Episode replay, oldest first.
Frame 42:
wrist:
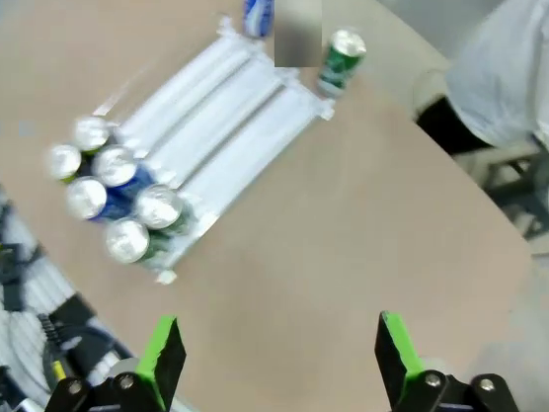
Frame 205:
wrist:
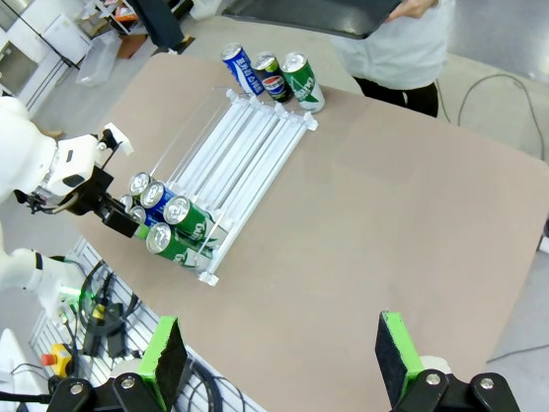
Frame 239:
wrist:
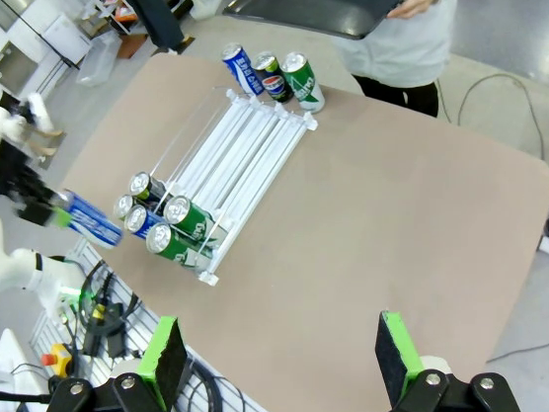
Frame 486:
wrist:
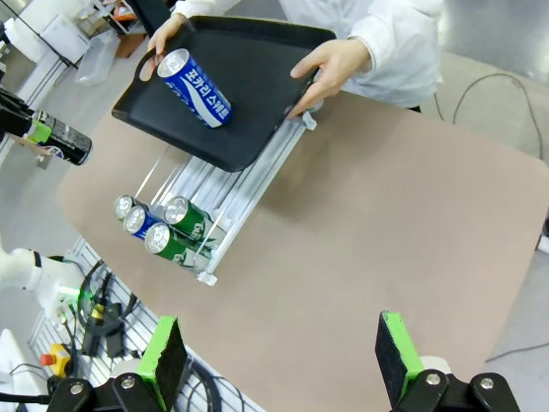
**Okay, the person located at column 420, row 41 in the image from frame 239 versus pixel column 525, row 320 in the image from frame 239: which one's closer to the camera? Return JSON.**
{"estimate": "person located at column 420, row 41 in the image from frame 239"}

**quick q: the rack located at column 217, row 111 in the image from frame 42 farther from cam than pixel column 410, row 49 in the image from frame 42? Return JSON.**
{"estimate": false}

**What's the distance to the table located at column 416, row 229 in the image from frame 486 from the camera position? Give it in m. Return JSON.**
{"estimate_m": 0.550}

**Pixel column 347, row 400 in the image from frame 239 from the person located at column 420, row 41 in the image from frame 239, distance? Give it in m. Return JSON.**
{"estimate_m": 0.742}

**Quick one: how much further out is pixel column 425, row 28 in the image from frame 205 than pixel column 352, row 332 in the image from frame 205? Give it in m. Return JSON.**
{"estimate_m": 0.112}

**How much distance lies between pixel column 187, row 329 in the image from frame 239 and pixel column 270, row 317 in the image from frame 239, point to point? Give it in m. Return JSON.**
{"estimate_m": 0.199}

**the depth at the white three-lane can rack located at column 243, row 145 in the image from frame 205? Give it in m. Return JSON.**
{"estimate_m": 0.772}

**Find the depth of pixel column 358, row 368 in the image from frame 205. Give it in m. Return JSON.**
{"estimate_m": 0.518}

